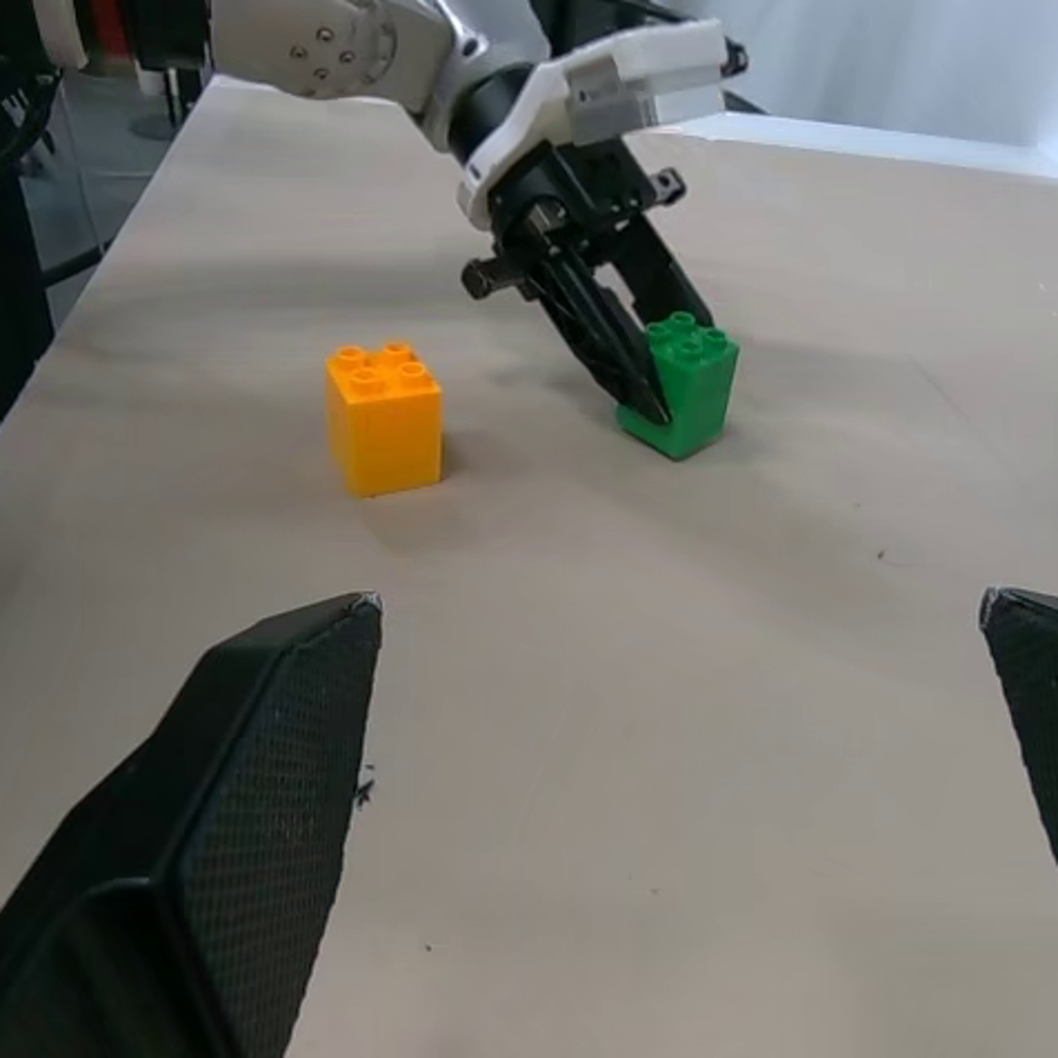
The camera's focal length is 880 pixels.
Q: What does the upright yellow-orange cube at [383, 416] measure across? I need it in millimetres. Format: JSON
A: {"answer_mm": 39}
Q: Tell me the distance from the camera to the upright yellow-orange cube at [383, 416]. I need it in millimetres. Format: JSON
A: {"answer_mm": 282}
